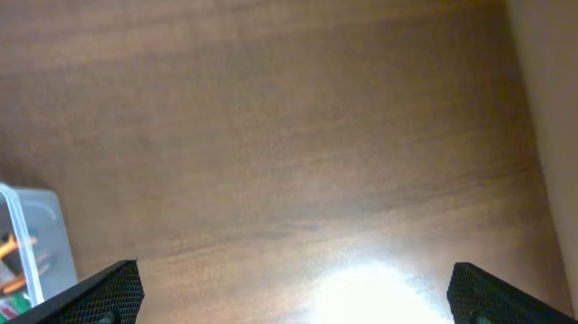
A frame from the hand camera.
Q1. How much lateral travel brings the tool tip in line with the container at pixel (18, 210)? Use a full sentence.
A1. In the left-right direction, the container at pixel (18, 210) is displaced from the claw by 25.6 cm to the left.

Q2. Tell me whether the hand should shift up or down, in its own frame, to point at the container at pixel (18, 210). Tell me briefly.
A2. The gripper should go down.

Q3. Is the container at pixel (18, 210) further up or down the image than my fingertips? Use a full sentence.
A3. In the image, the container at pixel (18, 210) appears further up.

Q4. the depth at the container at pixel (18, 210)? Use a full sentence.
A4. Along the camera's viewing axis, the container at pixel (18, 210) is 29.7 cm out.

